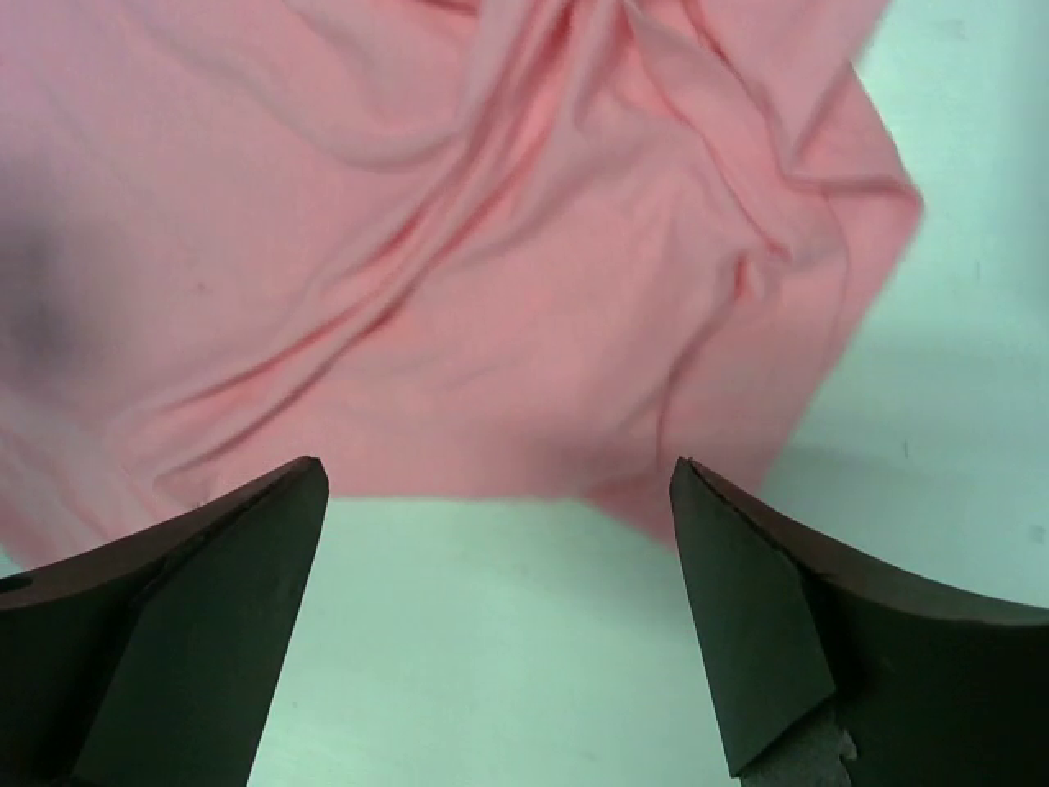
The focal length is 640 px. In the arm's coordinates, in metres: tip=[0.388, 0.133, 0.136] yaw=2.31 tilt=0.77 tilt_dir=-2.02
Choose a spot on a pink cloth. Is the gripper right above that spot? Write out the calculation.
Pink cloth: at (443, 246)
Spot straight below the gripper: (610, 392)
Offset right in the picture ≈ -0.073 m
Offset up in the picture ≈ 0.058 m
Picture right, in the arm's axes = (cos(yaw), sin(yaw)) = (cos(2.31), sin(2.31)) = (-0.674, 0.739)
Picture up, in the arm's axes = (-sin(yaw), cos(yaw)) = (-0.739, -0.674)
Move = offset right × picture right + offset up × picture up = -0.073 × (-0.674, 0.739) + 0.058 × (-0.739, -0.674) = (0.006, -0.093) m
Goal = tip + move = (0.388, 0.133) + (0.006, -0.093) = (0.394, 0.040) m
Length of the move = √(0.006² + (-0.093)²) = 0.093 m
Lined up (within 0.02 m)? 0.093 ≥ 0.02, so no
